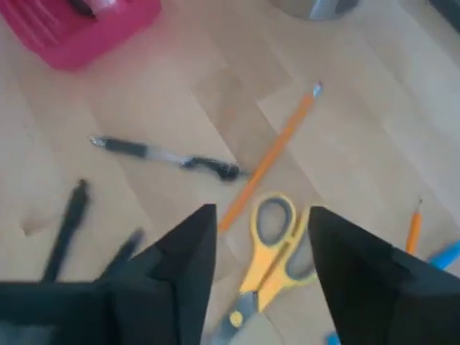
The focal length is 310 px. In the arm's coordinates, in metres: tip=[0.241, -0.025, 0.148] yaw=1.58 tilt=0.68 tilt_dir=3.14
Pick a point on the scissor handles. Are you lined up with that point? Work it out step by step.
Scissor handles: pixel (271, 239)
Going straight down, the gripper lands at: (248, 251)
Error right in the picture ≈ 0.018 m
Error up in the picture ≈ 0.009 m
Picture right, in the arm's axes = (cos(yaw), sin(yaw)) = (cos(1.58), sin(1.58)) = (-0.009, 1.000)
Picture up, in the arm's axes = (-sin(yaw), cos(yaw)) = (-1.000, -0.009)
Move = error right * picture right + error up * picture up = 0.018 * (-0.009, 1.000) + 0.009 * (-1.000, -0.009) = (-0.009, 0.018) m
Target = tip + move = (0.241, -0.025) + (-0.009, 0.018) = (0.232, -0.007) m
Length of the move = sqrt((-0.009)^2 + 0.018^2) = 0.02012 m
Lined up (within 0.02 m)? 0.02012 >= 0.02, so no
